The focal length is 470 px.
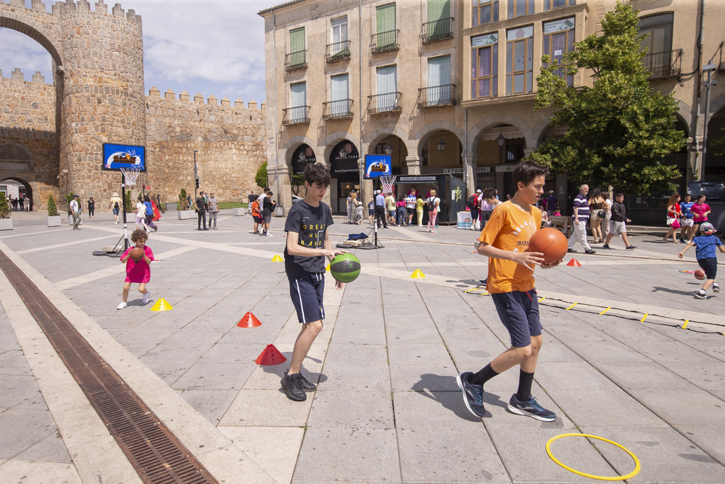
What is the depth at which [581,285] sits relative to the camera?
26.4 ft

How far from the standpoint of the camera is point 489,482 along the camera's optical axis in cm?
262

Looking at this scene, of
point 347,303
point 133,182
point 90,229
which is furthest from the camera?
point 90,229

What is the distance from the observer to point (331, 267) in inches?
152

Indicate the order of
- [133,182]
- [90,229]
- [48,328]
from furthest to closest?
[90,229] → [133,182] → [48,328]

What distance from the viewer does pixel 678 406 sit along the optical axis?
3.50 metres

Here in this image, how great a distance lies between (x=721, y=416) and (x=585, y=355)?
52.3 inches

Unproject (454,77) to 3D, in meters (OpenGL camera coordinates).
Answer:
(4.50, 8.07, -23.20)

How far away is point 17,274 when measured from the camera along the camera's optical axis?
9289mm

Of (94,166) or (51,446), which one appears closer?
(51,446)

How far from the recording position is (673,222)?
14500 mm

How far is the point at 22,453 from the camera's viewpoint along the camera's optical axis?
2.93m

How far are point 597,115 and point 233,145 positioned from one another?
36.6 meters

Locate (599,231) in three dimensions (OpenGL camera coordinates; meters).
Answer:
(7.56, 0.32, -15.12)

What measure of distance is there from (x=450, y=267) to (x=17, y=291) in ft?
25.7

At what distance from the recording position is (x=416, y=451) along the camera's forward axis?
9.61 ft

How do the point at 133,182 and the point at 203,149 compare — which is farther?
the point at 203,149

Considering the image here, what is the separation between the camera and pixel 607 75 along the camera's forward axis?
1648 centimetres

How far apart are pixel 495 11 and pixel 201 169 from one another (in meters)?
32.1

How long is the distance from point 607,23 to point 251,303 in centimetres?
1710

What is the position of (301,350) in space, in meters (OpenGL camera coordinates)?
(-0.47, -0.85, -3.70)

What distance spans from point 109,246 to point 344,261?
12.2 meters
